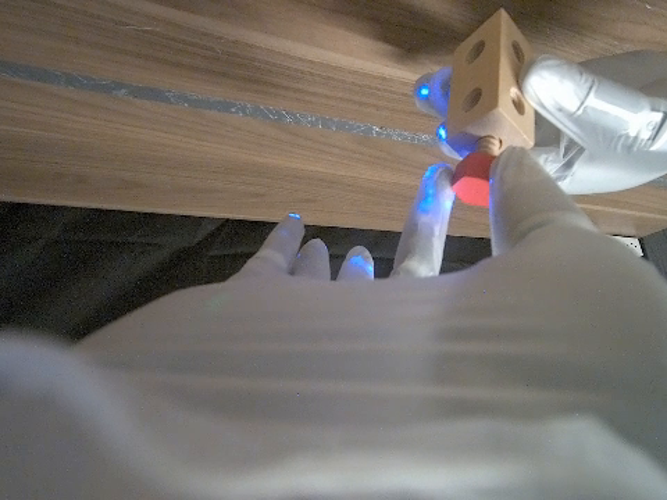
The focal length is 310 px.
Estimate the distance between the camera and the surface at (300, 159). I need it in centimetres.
It's 42.7 centimeters away.
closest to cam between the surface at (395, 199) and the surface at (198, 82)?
Closer: the surface at (198, 82)
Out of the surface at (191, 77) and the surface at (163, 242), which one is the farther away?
The surface at (163, 242) is the more distant one.
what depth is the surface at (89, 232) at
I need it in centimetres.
Around 53.0 centimeters.
